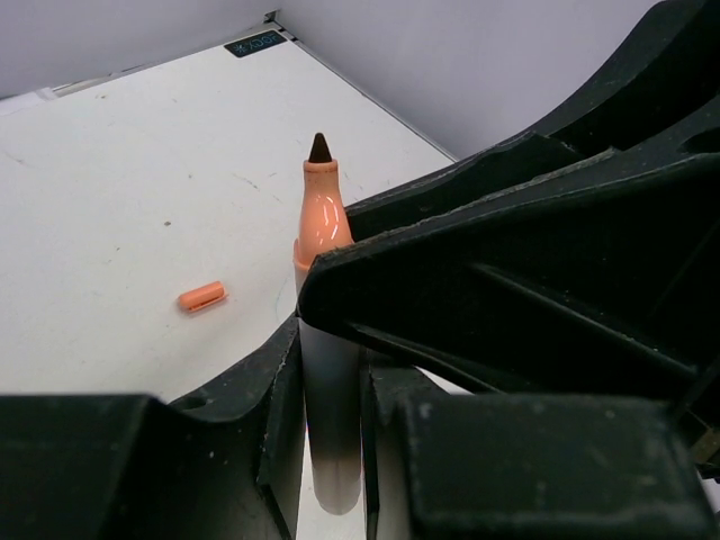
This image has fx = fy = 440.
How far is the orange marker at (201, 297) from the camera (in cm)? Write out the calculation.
Physical size ≈ 4.2 cm
Endpoints: (180, 305), (224, 289)
Size in pixels = √((224 - 180)² + (305 - 289)²) = 47 px
Distance from the camera = focal length · physical size / size in pixels = 440 · 4.2 / 47 = 39.3 cm
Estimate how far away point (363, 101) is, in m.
0.681
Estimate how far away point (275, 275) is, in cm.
46.7
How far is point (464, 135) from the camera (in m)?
0.689
